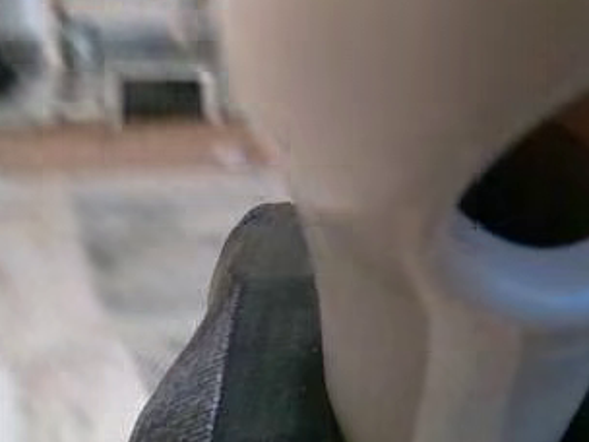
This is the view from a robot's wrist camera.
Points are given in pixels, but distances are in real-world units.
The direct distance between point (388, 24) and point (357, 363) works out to 25 mm.
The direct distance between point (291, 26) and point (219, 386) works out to 29 mm.
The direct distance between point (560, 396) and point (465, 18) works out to 29 mm.
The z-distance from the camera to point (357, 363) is 59 mm.
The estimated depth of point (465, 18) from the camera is 47 mm.
